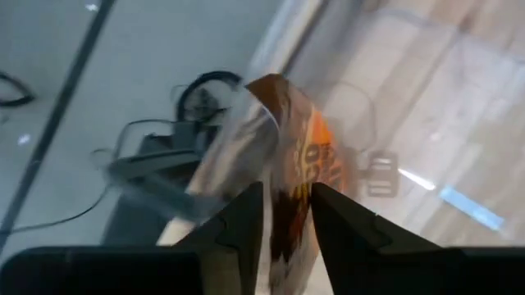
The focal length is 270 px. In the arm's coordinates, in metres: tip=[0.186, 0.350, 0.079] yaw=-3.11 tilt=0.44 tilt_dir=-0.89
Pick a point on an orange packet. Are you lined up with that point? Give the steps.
Orange packet: pixel (299, 156)
Going straight down, the gripper lands at: (289, 196)
Gap right in the image ~ 0.007 m
Gap up in the image ~ 0.018 m
Image right, in the arm's axes = (cos(yaw), sin(yaw)) = (cos(-3.11), sin(-3.11)) = (-1.000, -0.032)
Image up, in the arm's axes = (-sin(yaw), cos(yaw)) = (0.032, -1.000)
Move = gap right * image right + gap up * image up = 0.007 * (-1.000, -0.032) + 0.018 * (0.032, -1.000) = (-0.006, -0.018) m
Goal = tip + move = (0.186, 0.350) + (-0.006, -0.018) = (0.180, 0.332) m
Length of the move = sqrt((-0.006)**2 + (-0.018)**2) = 0.019 m
Lined up (within 0.02 m)? 0.019 < 0.02, so yes
